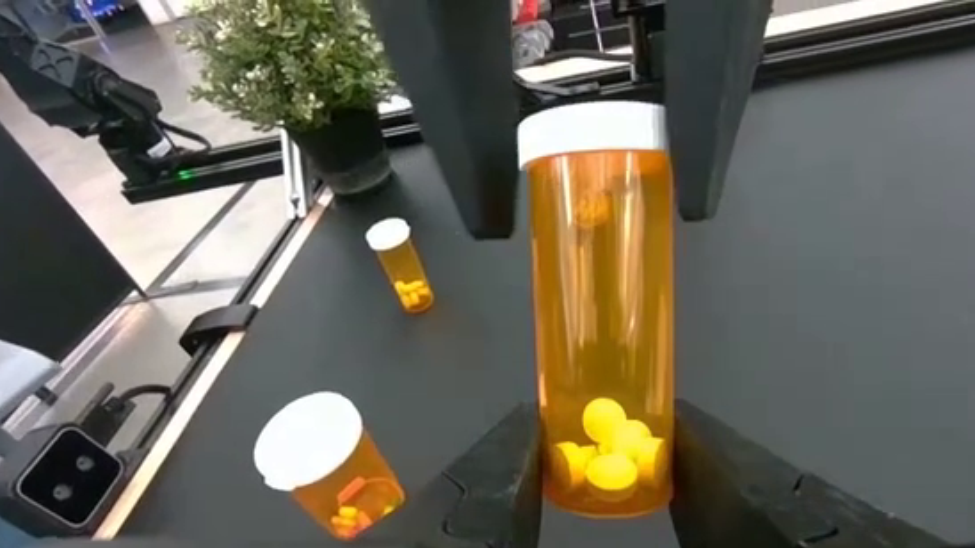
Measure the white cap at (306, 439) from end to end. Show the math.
Actual size ~ 4.6 cm
Endpoints: (255, 465), (359, 414)
Size in pixels = sqrt((359 - 255)**2 + (465 - 414)**2) = 116 px
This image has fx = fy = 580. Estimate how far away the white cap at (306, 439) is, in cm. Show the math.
Depth = focal length * actual size / size in pixels = 580 * 4.6 / 116 = 23.0 cm
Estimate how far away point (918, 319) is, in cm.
30.1
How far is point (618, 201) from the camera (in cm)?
8.4
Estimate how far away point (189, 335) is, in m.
0.44
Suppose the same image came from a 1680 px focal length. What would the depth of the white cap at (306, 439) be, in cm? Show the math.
Depth = focal length * actual size / size in pixels = 1680 * 4.6 / 116 = 66.6 cm
